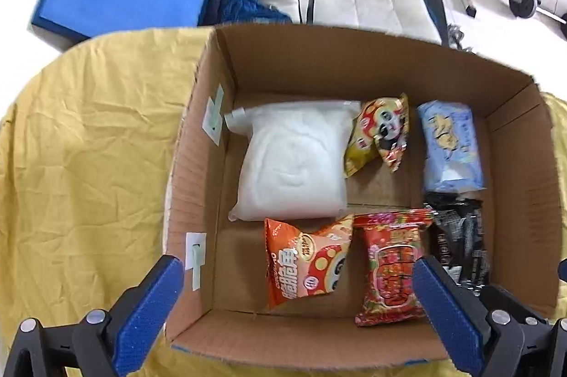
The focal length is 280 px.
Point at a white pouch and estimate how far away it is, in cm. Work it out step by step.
Pixel: (293, 175)
Opposite edges: (292, 102), (296, 218)
Size in the image = sqrt((296 - 292)^2 + (218 - 102)^2) = 116 px
Real size: about 10.5 cm
Depth = focal length * real size / size in the image = 280 * 10.5 / 116 = 25.3 cm
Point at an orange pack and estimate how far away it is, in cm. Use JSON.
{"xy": [306, 264], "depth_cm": 21.0}
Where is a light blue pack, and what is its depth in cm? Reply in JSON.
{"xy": [453, 169], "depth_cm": 24.9}
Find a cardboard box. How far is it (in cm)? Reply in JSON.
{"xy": [262, 64], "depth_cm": 25.9}
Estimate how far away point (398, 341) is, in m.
0.19
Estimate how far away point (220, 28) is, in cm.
20.9
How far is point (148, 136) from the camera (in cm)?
29.8
